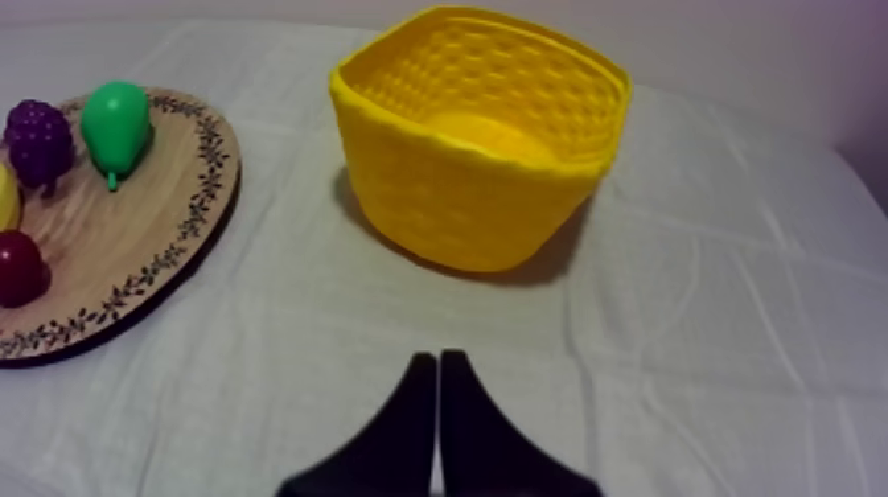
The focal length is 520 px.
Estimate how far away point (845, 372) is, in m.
0.34
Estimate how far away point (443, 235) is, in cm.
31.6
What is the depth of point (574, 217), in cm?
40.6
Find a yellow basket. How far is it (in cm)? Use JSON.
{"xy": [482, 103], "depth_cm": 46.4}
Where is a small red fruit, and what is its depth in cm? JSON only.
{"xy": [23, 266], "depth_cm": 24.1}
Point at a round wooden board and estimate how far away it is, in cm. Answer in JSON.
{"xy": [118, 238], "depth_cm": 30.1}
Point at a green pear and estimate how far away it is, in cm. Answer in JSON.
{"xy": [115, 122], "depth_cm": 32.0}
